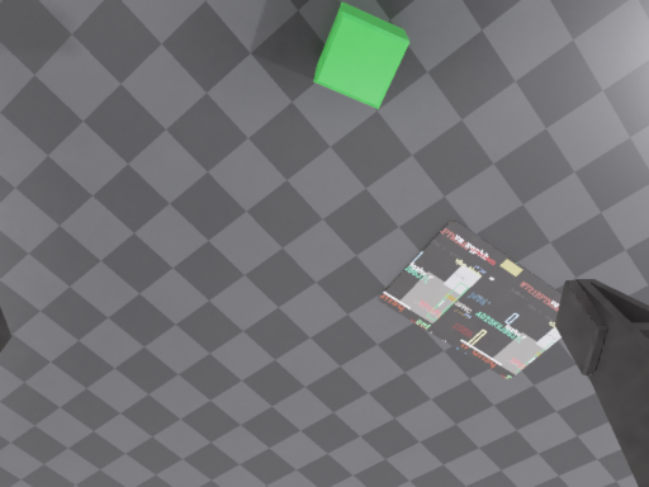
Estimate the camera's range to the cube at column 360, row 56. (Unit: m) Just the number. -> 0.188
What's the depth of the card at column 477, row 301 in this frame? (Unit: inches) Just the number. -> 10.5
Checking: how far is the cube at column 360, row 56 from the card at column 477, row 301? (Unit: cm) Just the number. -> 13.3
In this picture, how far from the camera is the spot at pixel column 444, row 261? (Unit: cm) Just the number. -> 25.5
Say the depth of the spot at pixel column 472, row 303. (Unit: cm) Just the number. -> 26.6
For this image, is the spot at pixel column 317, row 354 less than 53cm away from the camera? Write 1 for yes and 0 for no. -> 1
